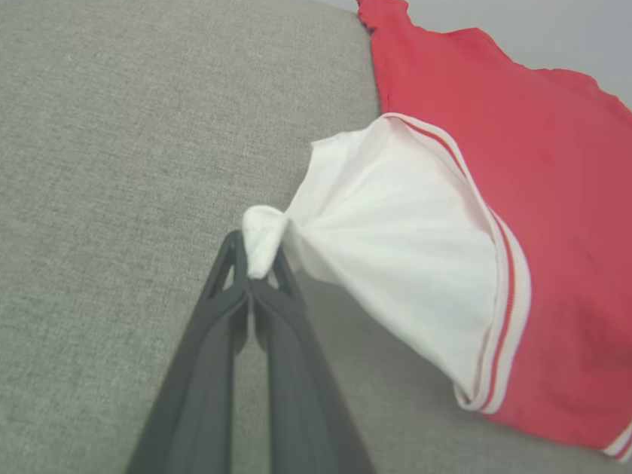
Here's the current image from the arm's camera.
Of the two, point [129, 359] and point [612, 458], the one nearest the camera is point [129, 359].
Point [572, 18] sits 23.3 inches from the camera.
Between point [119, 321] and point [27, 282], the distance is 1.6 inches.
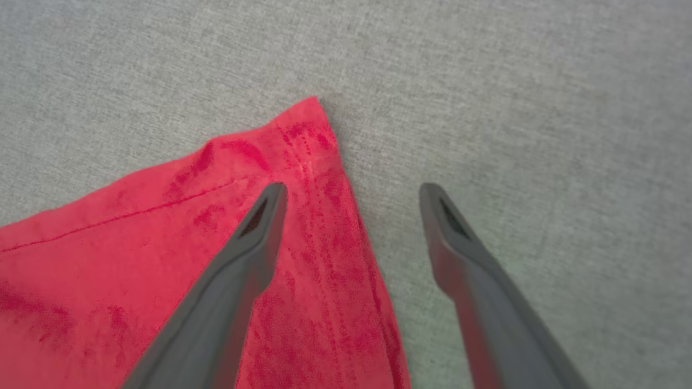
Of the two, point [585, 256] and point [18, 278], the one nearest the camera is point [585, 256].
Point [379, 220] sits 5.1 inches from the camera.
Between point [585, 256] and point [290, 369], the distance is 4.6 inches.
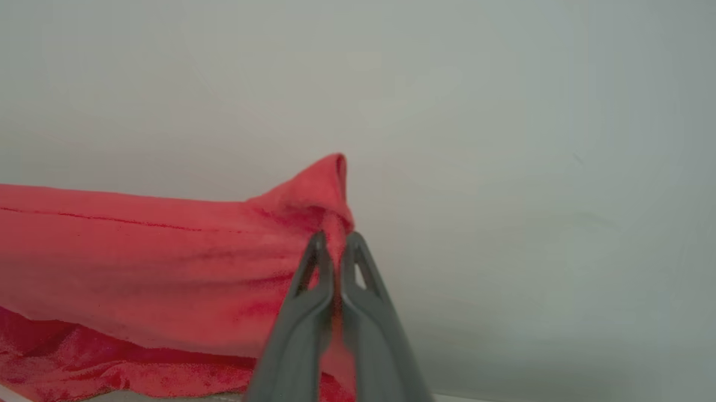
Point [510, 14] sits 9.3 inches from the camera.
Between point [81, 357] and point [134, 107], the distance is 7.5 inches.
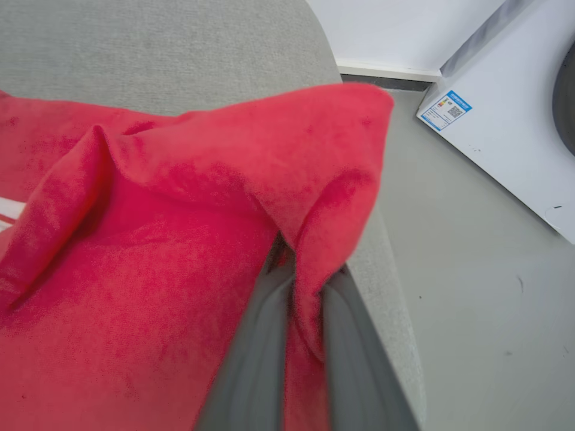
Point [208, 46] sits 8.9 inches from the camera.
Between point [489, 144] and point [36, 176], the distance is 34.1 inches.
